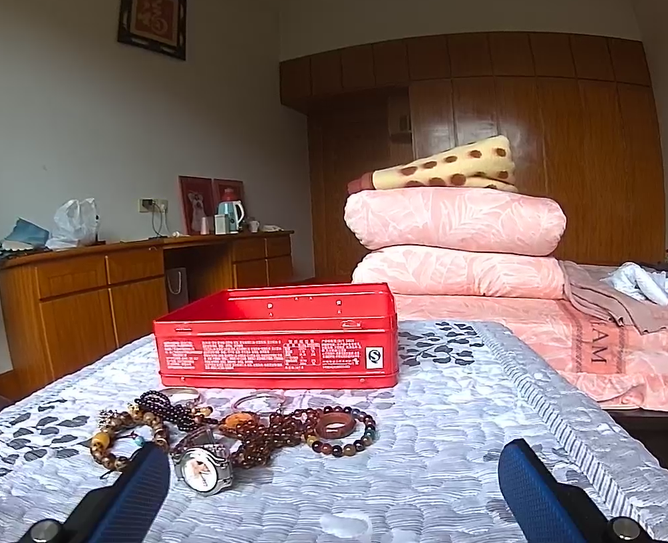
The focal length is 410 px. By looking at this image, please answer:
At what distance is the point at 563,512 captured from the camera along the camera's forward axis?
6.4cm

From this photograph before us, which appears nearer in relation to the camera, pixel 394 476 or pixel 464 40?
pixel 394 476

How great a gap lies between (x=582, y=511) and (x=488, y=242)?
110.8 cm

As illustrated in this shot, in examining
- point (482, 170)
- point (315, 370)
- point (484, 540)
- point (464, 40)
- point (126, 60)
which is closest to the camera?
point (484, 540)

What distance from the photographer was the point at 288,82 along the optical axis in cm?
405.4

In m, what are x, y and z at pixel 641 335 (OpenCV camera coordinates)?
(0.712, 0.120, 0.743)

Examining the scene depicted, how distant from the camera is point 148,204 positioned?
2.510 m

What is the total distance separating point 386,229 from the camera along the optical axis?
1204 mm

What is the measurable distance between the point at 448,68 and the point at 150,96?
2594 mm

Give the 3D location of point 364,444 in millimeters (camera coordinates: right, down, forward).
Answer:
(21, 117, 260)

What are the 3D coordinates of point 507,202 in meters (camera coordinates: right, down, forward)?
(0.488, -0.207, 1.082)

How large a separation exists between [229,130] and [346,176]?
1512mm

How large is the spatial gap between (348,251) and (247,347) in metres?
4.121

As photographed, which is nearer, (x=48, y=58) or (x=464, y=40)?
(x=48, y=58)

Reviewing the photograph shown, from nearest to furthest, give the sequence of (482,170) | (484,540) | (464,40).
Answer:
(484,540) < (482,170) < (464,40)

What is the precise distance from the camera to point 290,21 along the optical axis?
3.969 m

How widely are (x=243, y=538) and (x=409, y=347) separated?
0.362m

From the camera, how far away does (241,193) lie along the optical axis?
3491mm

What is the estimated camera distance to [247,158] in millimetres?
3572

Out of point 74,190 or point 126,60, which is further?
point 126,60

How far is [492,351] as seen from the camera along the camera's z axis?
46.0cm

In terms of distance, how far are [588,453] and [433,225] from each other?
965 millimetres

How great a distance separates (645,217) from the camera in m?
2.820
